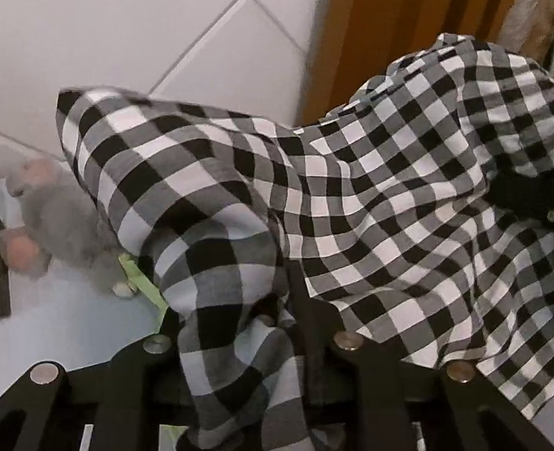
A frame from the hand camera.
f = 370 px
what's the gap in depth from pixel (x=77, y=277) to pixel (x=212, y=96)
I need it in centimetres. Format: JSON
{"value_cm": 29.2}
Depth ordering question: pixel (x=28, y=354) in front of pixel (x=199, y=303) relative to the camera? Format: JSON
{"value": false}
What depth would a depth sensor at the camera report for pixel (x=353, y=254) (centimetres)? Format: JSON
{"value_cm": 15.6}
